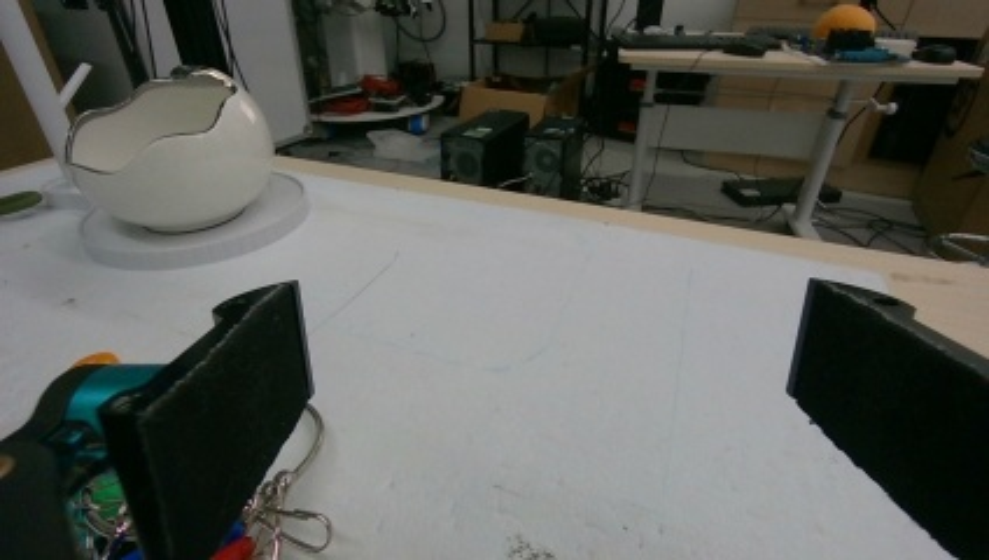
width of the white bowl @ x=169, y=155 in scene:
124 millimeters
